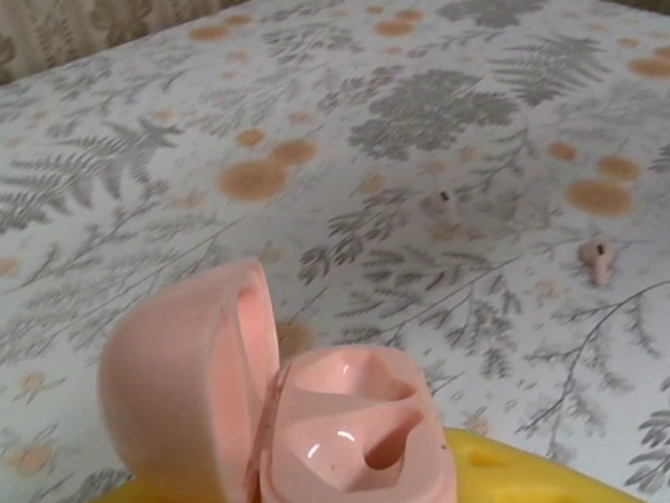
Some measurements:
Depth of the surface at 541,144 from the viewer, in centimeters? 43.5 centimeters
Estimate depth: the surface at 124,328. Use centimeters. 6.7 centimeters
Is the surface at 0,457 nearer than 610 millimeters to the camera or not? yes
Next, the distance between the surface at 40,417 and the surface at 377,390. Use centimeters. 23.2 centimeters
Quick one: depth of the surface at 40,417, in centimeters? 27.2 centimeters
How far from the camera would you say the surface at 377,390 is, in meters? 0.091 meters
